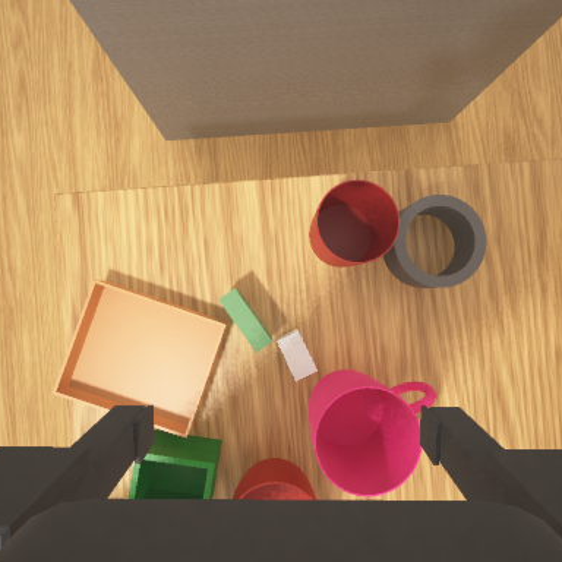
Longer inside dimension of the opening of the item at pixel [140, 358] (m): 0.14 m
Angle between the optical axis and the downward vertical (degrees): 2 deg
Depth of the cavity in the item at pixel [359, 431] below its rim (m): 0.10 m
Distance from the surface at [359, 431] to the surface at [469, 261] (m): 0.23 m
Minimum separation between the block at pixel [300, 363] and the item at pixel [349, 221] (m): 0.08 m
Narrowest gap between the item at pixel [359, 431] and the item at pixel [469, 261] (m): 0.10 m
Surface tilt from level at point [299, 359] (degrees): 0 deg
